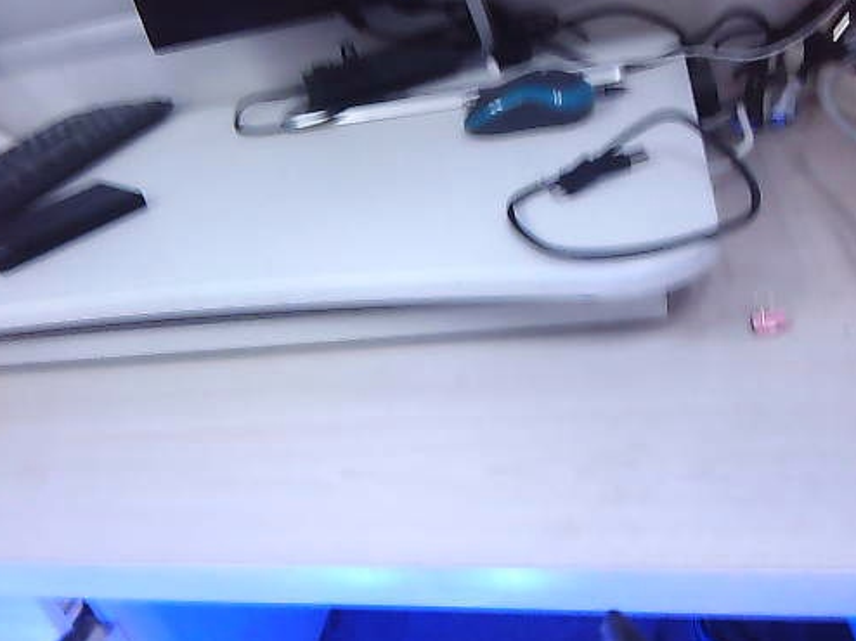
[request] If someone viewed this photo upside down, would the mouse look higher than the riser to them?
[reply] no
[request] Which would a vertical shutter slit moving right-to-left across the frame expose last, the riser or the mouse?
[reply] the riser
[request] Tracing a straight line with your finger from the mouse toward the riser, do you move left or right?
[reply] left
